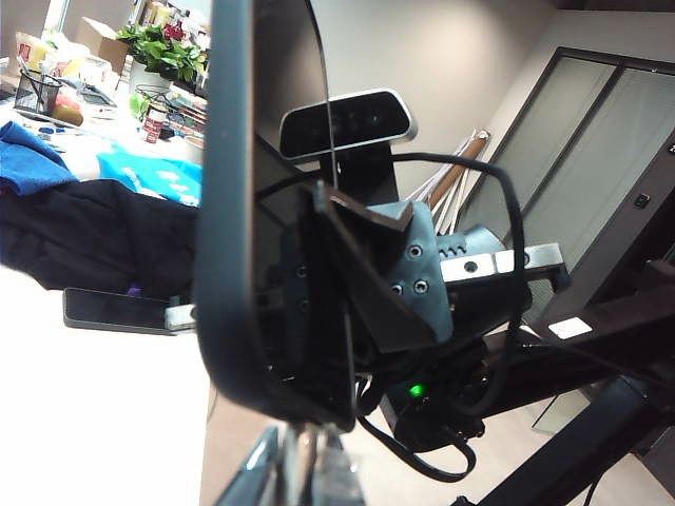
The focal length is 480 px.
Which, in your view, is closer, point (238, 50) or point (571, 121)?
point (238, 50)

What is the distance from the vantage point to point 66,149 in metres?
1.071

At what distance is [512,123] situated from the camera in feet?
14.215

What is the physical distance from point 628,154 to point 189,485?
367.5 cm

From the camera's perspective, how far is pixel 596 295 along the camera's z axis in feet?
10.614

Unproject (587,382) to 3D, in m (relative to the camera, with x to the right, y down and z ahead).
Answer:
(0.168, 0.089, 0.335)

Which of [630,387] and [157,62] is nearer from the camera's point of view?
[630,387]

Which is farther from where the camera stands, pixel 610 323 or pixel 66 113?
pixel 66 113

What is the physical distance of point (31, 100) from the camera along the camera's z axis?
1.185 metres

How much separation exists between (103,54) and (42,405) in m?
1.453

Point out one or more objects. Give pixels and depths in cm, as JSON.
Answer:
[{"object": "phone", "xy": [118, 311], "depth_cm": 69.6}]

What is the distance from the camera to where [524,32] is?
4207 millimetres

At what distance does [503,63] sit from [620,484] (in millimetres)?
3415

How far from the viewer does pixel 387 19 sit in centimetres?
367.8

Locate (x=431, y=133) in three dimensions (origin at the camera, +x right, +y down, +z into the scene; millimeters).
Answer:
(768, -1087, 4306)

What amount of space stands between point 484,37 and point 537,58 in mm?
597

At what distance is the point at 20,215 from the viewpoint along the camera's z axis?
70.0cm

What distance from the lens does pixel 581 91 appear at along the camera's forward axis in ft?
12.610
